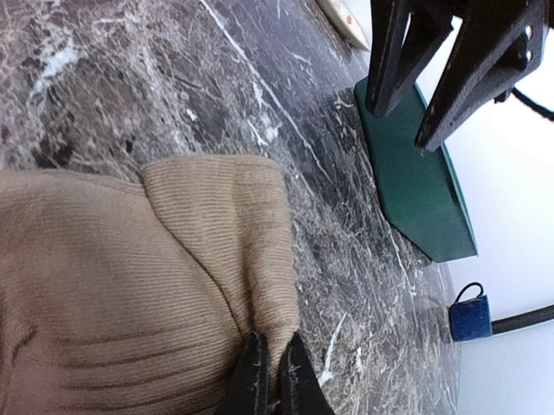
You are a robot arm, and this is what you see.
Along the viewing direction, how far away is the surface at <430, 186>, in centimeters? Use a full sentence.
From where the picture was taken, the surface at <430, 186> is about 26.1 centimeters away.
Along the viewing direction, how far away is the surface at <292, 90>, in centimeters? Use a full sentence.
From where the picture was taken, the surface at <292, 90> is about 22.4 centimeters away.
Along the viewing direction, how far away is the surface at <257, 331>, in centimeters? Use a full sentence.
From where the picture was taken, the surface at <257, 331> is about 9.6 centimeters away.
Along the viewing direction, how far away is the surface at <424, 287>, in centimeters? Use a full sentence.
From where the picture was taken, the surface at <424, 287> is about 37.0 centimeters away.
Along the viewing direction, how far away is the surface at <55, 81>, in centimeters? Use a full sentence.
From where the picture was taken, the surface at <55, 81> is about 8.2 centimeters away.
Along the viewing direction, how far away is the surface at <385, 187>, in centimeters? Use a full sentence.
From where the picture was taken, the surface at <385, 187> is about 29.9 centimeters away.
